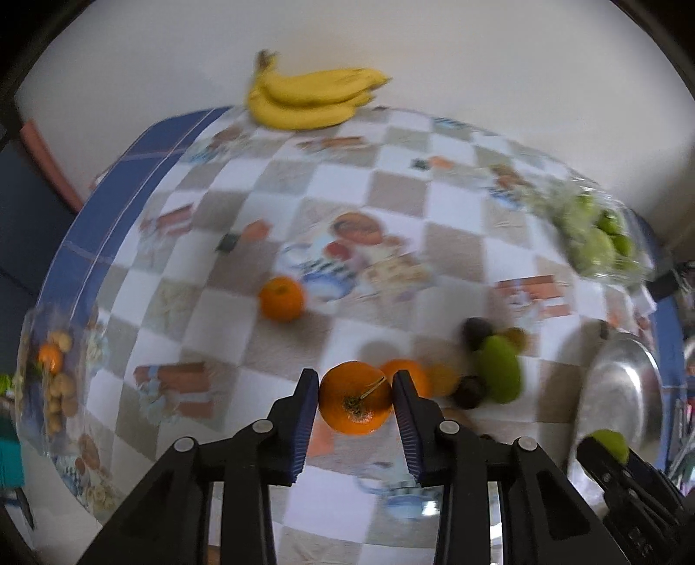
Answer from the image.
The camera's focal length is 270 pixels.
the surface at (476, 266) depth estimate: 0.245m
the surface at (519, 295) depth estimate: 0.234m
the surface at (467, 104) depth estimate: 0.321m
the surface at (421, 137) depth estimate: 0.324m
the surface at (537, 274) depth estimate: 0.243m
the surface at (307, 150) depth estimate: 0.308m
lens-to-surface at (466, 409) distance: 0.188m
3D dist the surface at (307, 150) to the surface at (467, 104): 0.282m
